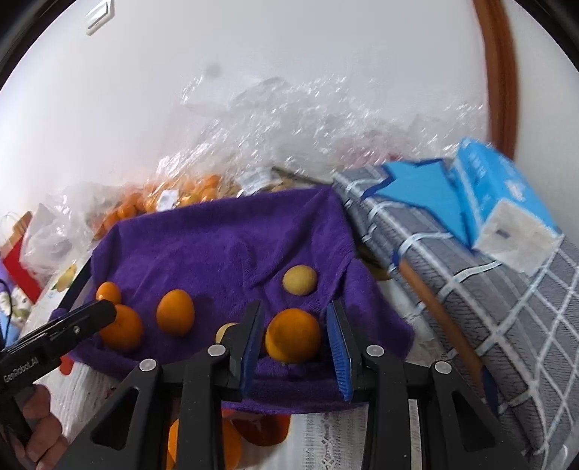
> what is distance of the pale fruit @ (299, 280) to the camera
I need it in mm.
Its depth is about 170 millimeters.
> Length of the straight line joining point (443, 303) and the pale fruit @ (299, 280), in mm?
roughly 104 millimeters
> Is the grey checked cloth @ (478, 293) less than 50 millimeters from the camera? True or false?
false
> Depth-wise, point (439, 96) or point (354, 191): which comes first?
Point (354, 191), by the look of it.
> Need the camera-distance difference: point (328, 264) minus point (239, 414). I need it in mm.
Point (328, 264) sits 62 millimeters further back.
> Checking: how far is point (443, 303) from my camera right now, in mm?
Point (443, 303) sits about 112 millimeters away.
